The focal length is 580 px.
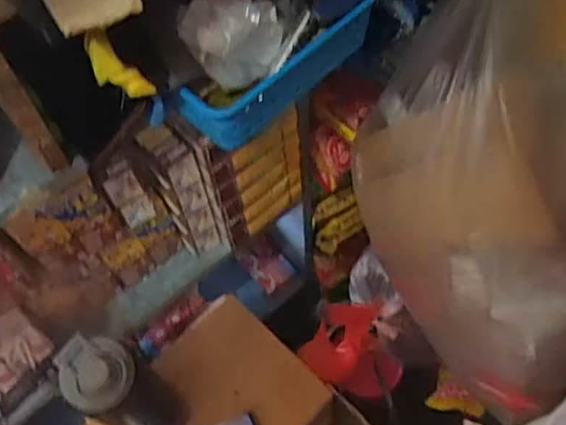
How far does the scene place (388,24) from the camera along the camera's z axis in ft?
2.542

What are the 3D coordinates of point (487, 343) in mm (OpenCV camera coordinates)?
(200, 129, 573)

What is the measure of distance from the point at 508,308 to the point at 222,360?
42.3 cm

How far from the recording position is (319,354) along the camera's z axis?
872mm

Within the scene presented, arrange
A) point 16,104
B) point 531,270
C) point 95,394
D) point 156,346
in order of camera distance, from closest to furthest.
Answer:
point 16,104
point 531,270
point 95,394
point 156,346

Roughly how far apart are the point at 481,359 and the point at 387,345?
0.303 metres

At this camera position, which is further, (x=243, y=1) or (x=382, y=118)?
(x=382, y=118)

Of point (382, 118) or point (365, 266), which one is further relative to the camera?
point (365, 266)

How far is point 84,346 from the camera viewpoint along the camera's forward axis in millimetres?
563

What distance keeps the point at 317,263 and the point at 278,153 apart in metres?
0.417

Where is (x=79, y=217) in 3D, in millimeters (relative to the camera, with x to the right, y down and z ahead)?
(-223, 6, 635)

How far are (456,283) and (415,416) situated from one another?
45.6 cm

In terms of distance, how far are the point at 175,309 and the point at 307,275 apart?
0.311 m

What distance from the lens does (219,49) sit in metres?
0.449

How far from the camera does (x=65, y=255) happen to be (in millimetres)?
663

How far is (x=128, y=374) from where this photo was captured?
1.838ft

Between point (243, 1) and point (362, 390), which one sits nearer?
point (243, 1)

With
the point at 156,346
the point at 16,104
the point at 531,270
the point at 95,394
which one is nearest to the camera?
the point at 16,104

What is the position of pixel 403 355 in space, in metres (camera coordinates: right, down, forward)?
(0.185, 0.221, 0.901)

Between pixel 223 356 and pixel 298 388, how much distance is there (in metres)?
0.112

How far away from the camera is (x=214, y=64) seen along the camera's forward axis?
18.11 inches

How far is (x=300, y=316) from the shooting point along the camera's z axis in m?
1.163

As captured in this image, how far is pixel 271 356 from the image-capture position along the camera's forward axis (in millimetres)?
820
